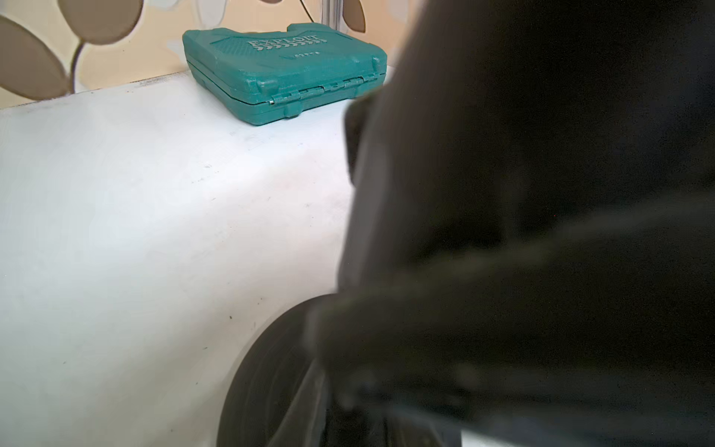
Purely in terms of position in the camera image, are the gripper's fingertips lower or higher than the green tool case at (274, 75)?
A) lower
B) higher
A
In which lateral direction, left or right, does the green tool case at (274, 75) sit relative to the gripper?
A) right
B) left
B
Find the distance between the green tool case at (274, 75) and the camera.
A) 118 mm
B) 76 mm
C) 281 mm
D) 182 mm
C
